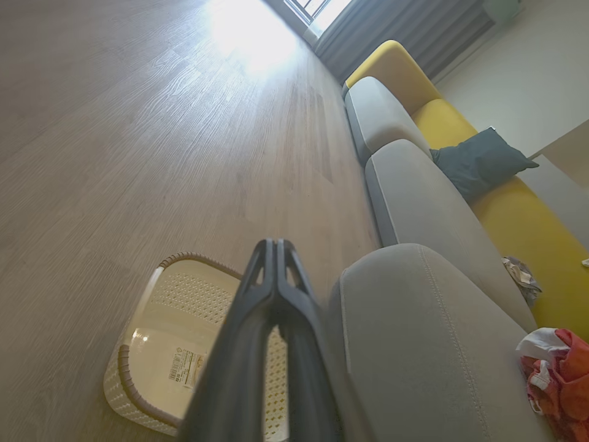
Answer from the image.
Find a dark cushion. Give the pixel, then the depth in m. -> (479, 162), 1.7 metres
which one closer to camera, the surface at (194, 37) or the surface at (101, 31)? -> The surface at (101, 31).
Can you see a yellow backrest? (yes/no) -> Yes.
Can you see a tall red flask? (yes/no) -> No.
